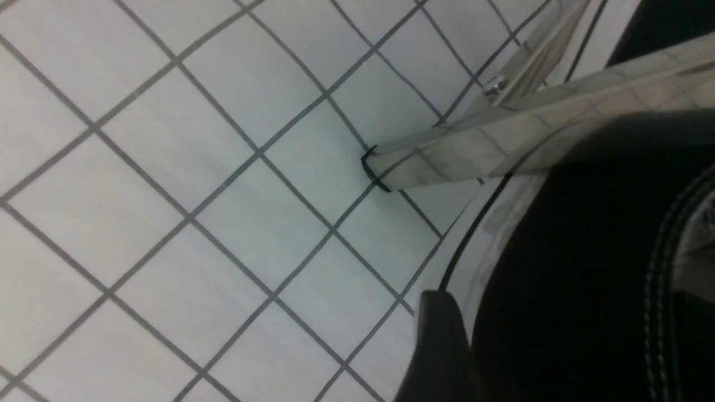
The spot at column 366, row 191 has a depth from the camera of 24.1 centimetres.
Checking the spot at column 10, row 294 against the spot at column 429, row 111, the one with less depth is the spot at column 10, row 294.
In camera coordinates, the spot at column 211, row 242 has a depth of 20.6 centimetres.
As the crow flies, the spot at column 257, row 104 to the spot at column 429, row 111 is 9.1 centimetres.
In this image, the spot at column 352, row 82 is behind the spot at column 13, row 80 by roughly 6.2 centimetres.
